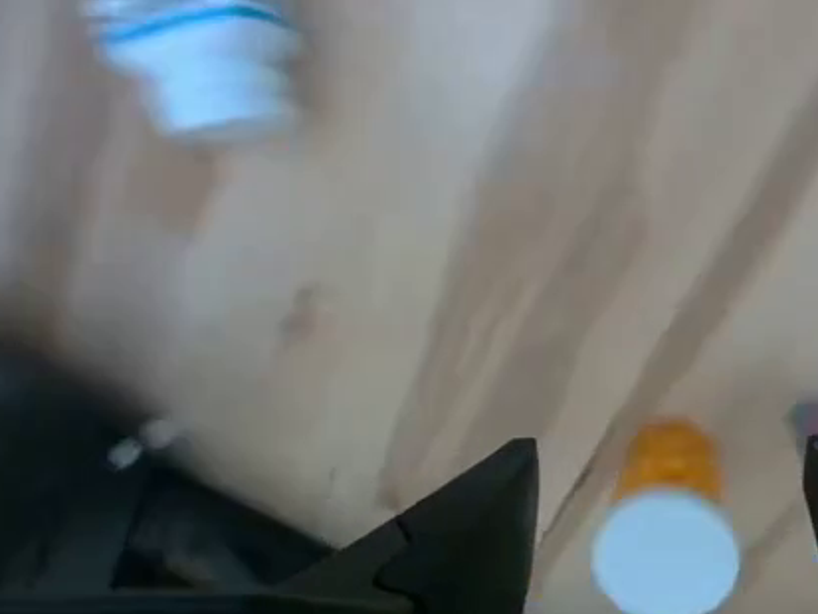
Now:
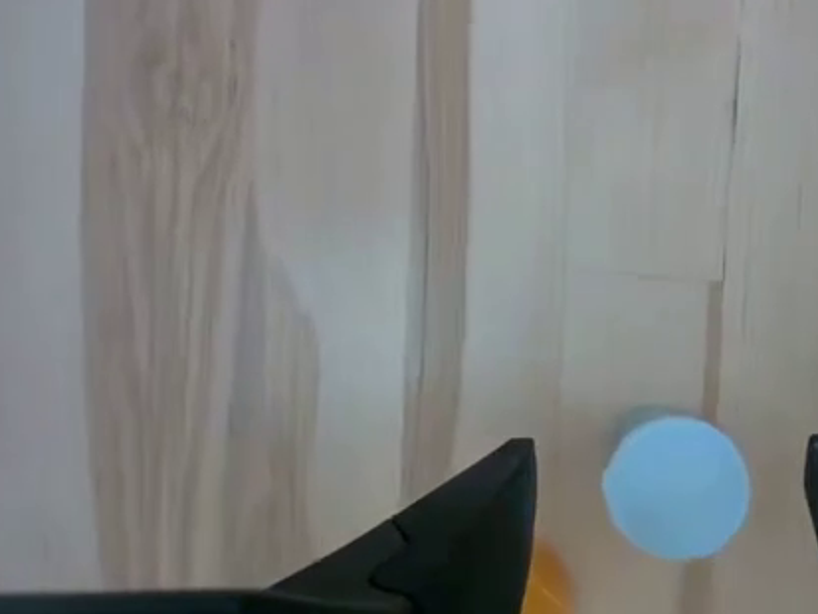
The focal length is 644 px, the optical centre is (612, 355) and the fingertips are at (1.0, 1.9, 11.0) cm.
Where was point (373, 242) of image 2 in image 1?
[714, 191]
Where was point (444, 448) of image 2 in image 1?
[669, 380]
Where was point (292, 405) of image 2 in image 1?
[597, 289]
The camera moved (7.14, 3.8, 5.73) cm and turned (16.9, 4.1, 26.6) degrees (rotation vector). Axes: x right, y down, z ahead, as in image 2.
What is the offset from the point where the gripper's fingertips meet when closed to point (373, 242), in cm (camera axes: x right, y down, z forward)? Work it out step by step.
Same point in image 1: (714, 191)
Lens distortion: small
Without the rotation = (714, 191) rotated by (-16.9, -4.1, -26.6) degrees = (628, 362)
Disparity in x = 628 - 373 = 255 px
Pixels from centre = 628 - 612 = 16 px
Depth = (focal length · move right - pixels from centre · move ahead) / disparity = (644 · 7.14 - 16 · 5.73) / 255 = (4598.16 - 91.68) / 255 = 4506.48 / 255 = 17.7 cm
Right of the camera = (x - centre x) · depth / focal length = (373 - 612) · 17.7 / 644 = -6.6 cm
Down from the camera = (y - centre y) · depth / focal length = (242 - 355) · 17.7 / 644 = -3.1 cm
From the fingertips = (right, down, depth) - fingertips = (-6.6, -3.1, 17.7) - (1.0, 1.9, 11.0) = (-7.6, -5.0, 6.7) cm
Between the fingers? no
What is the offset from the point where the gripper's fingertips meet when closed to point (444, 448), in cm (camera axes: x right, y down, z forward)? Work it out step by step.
Same point in image 1: (669, 380)
Lens distortion: small
Without the rotation = (669, 380) rotated by (-16.9, -4.1, -26.6) degrees = (676, 551)
Disparity in x = 676 - 444 = 232 px
Pixels from centre = 676 - 612 = 64 px
Depth = (focal length · move right - pixels from centre · move ahead) / disparity = (644 · 7.14 - 64 · 5.73) / 232 = (4598.16 - 366.72) / 232 = 4231.44 / 232 = 18.2 cm
Right of the camera = (x - centre x) · depth / focal length = (444 - 612) · 18.2 / 644 = -4.7 cm
Down from the camera = (y - centre y) · depth / focal length = (448 - 355) · 18.2 / 644 = 2.6 cm
From the fingertips = (right, down, depth) - fingertips = (-4.7, 2.6, 18.2) - (1.0, 1.9, 11.0) = (-5.7, 0.7, 7.2) cm
Between the fingers? no
